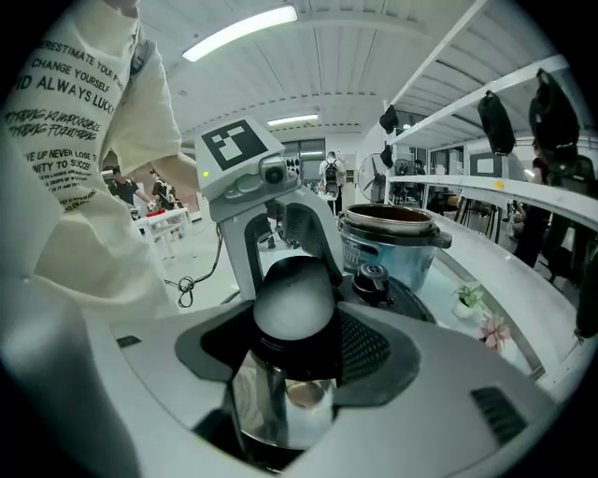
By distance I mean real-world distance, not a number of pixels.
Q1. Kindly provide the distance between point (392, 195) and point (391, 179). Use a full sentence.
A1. Measured point to point, point (392, 195) and point (391, 179) are 11.6 ft apart.

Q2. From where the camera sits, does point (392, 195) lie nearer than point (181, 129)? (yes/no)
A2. No.

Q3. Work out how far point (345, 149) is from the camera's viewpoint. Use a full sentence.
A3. Point (345, 149) sits 13.3 ft from the camera.

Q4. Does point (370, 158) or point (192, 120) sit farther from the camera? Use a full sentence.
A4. Comparing point (192, 120) and point (370, 158), the more distant object is point (192, 120).

